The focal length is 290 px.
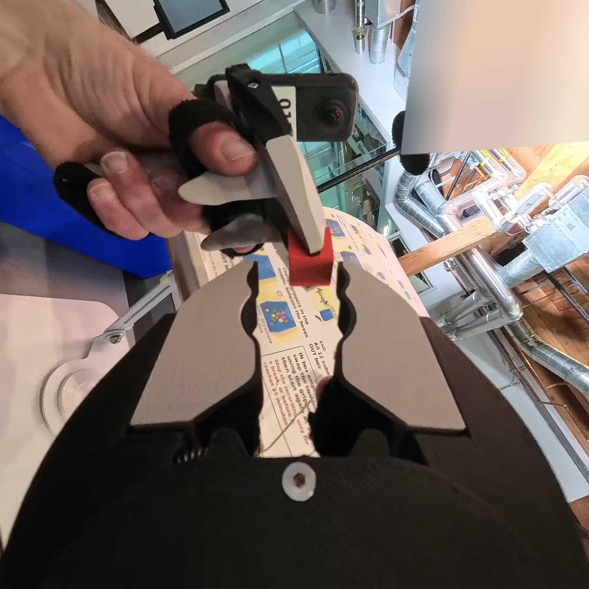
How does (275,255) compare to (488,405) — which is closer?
(488,405)

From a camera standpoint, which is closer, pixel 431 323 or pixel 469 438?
pixel 469 438

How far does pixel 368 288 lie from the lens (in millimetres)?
106

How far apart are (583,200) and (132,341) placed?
2366mm

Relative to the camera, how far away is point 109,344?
1.150 ft

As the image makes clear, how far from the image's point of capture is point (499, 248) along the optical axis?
10.272ft

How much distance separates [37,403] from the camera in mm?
252

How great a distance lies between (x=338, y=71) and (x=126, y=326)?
14.780 ft

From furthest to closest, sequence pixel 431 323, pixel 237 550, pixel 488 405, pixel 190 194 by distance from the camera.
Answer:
pixel 190 194 > pixel 431 323 > pixel 488 405 > pixel 237 550

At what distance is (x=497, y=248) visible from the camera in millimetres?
3159

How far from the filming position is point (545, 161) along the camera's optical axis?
2047 millimetres

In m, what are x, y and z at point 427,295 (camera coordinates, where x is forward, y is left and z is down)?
(3.861, -1.814, 0.001)

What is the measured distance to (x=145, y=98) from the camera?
14.3cm

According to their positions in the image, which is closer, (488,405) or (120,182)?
(488,405)

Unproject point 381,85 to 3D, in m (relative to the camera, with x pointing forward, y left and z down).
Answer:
(3.363, -1.076, -2.561)

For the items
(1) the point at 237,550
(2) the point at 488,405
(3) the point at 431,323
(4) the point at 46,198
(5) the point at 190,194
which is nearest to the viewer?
(1) the point at 237,550

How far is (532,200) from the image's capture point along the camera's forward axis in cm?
194.8

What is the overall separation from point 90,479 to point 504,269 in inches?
133.35

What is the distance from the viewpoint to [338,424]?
8.52 inches

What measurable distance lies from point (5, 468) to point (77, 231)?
23.6 cm

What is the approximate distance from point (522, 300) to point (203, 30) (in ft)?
18.941

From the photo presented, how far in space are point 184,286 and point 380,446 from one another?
21.9 centimetres

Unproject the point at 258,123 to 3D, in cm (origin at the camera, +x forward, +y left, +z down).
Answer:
(13.3, 1.7, -8.2)
